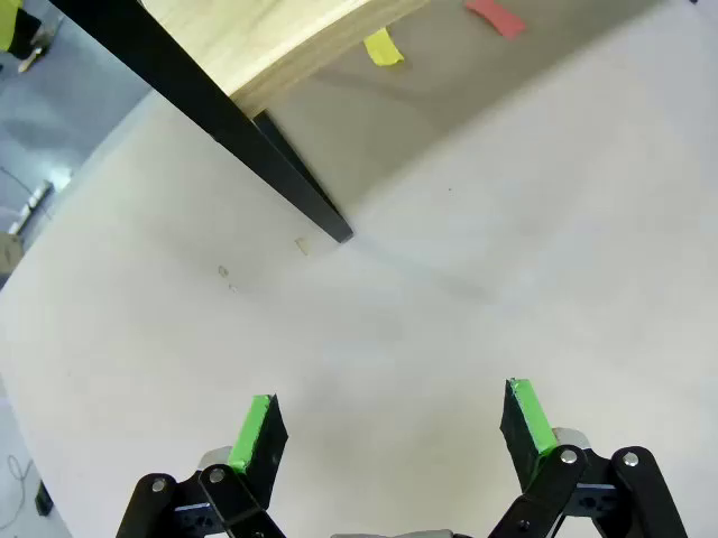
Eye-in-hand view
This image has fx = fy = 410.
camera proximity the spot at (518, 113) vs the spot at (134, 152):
the spot at (518, 113)
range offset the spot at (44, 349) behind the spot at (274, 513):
5.8 cm
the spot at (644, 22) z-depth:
23.3 cm
